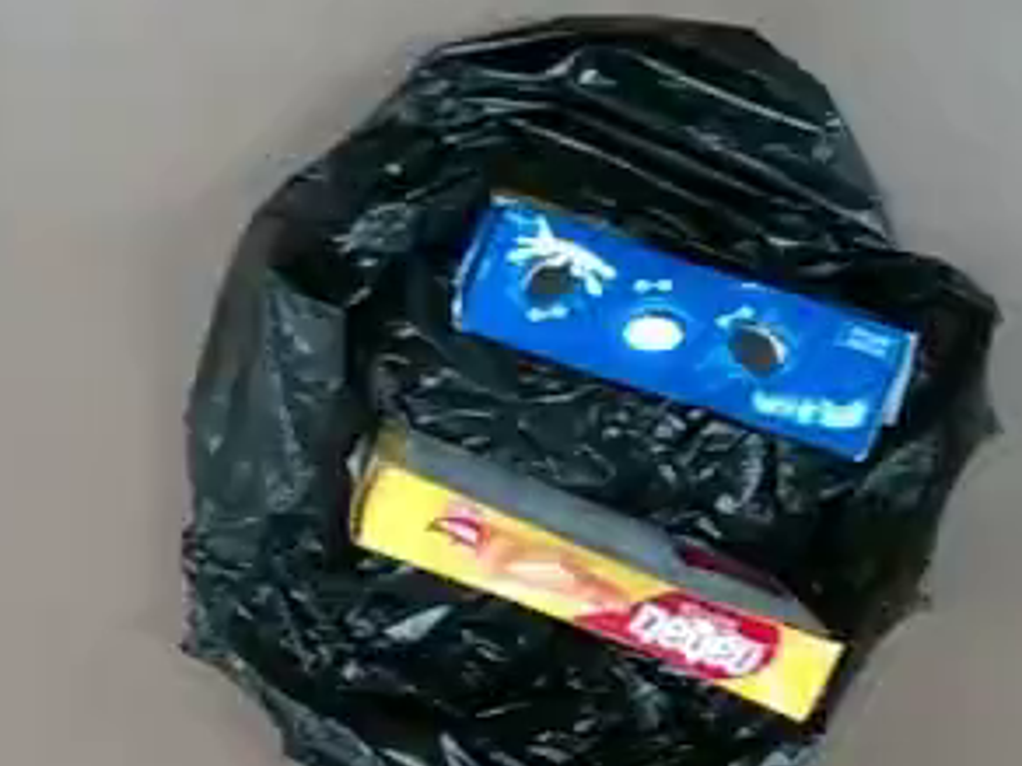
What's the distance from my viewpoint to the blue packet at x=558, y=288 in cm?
approx. 51.4cm
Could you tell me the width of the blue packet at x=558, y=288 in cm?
approx. 5.0cm
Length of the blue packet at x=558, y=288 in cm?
approx. 18.4cm
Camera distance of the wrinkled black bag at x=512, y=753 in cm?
approx. 61.5cm
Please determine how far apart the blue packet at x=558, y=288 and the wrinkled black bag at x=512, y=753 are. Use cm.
approx. 21.9cm
